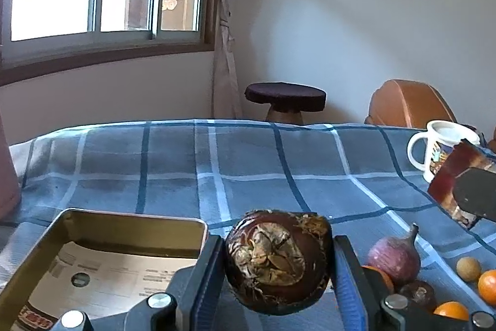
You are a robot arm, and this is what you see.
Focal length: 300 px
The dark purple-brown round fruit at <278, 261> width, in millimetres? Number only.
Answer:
39
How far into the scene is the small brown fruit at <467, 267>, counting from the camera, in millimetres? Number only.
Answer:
255
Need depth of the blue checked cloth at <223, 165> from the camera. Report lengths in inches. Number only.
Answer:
17.1
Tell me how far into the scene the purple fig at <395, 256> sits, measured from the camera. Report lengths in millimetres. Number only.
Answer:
240
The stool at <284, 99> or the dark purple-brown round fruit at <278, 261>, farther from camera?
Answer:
stool
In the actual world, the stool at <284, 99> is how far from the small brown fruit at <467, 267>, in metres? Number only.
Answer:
1.983
